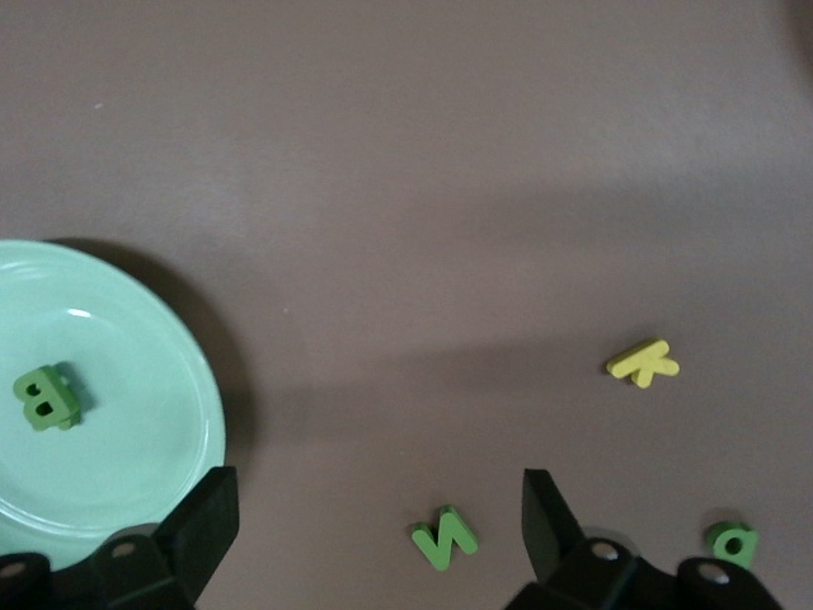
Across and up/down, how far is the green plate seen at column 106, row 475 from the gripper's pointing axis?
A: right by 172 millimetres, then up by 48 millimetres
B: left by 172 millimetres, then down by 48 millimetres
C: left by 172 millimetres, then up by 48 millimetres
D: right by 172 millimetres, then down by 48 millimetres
B: left by 172 millimetres, then down by 48 millimetres
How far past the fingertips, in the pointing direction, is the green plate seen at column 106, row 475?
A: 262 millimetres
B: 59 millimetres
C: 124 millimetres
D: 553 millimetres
C: 124 millimetres
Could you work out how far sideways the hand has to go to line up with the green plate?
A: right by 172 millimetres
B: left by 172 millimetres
B: left by 172 millimetres
